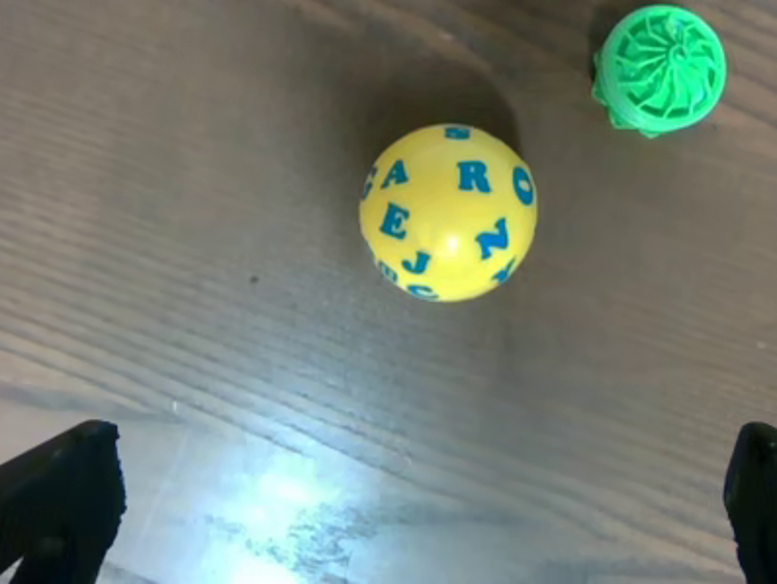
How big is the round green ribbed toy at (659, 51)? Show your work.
True size ≈ 5.2 cm
Endpoints: (659, 6), (659, 134)
Size in pixels = 134 − 6 = 128 px
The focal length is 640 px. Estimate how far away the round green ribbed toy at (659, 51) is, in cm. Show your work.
Distance = focal length × true size / size in pixels = 640 × 5.2 / 128 = 26.0 cm
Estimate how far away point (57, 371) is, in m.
0.265
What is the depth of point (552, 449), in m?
0.272
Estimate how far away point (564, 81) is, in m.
0.282
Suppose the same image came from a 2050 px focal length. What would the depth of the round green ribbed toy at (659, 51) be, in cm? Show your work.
Distance = focal length × true size / size in pixels = 2050 × 5.2 / 128 = 83.3 cm
